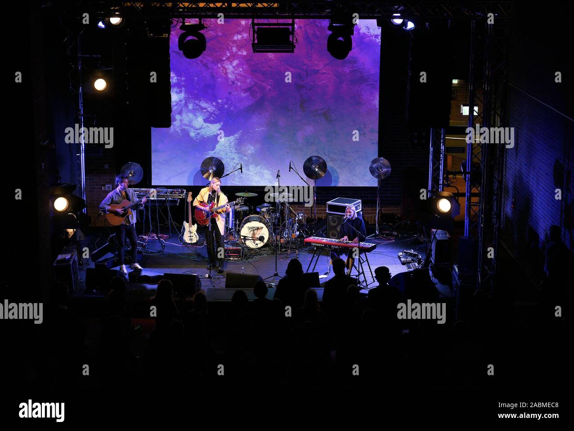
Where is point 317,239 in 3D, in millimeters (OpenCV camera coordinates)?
(509, 401, 10710)

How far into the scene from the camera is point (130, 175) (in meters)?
12.7

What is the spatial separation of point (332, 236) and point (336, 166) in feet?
7.41

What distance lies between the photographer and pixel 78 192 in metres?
14.3

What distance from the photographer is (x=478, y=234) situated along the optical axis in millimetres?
9578

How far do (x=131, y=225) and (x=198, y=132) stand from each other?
384 centimetres

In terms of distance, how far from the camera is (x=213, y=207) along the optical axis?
11543mm

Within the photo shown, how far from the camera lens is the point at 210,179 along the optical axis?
1190 centimetres

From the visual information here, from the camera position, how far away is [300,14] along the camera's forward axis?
37.8 feet

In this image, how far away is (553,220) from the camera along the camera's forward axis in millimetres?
9817

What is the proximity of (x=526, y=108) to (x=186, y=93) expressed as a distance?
282 inches

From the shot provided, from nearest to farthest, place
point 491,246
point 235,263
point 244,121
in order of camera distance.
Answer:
point 491,246
point 235,263
point 244,121

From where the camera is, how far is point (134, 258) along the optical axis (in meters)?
11.7

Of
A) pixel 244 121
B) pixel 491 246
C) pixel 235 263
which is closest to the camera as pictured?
pixel 491 246

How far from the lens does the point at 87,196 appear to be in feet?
49.1

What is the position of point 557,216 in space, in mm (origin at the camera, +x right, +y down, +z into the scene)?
(4017, 20, 9622)

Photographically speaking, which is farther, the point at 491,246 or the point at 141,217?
the point at 141,217

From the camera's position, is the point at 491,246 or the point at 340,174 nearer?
the point at 491,246

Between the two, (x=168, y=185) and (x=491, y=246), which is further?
(x=168, y=185)

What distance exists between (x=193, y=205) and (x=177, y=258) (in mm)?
1368

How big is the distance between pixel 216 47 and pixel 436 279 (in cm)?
695

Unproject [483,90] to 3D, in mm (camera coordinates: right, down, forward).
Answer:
(2824, -1795, 9305)

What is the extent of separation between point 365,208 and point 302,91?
302cm
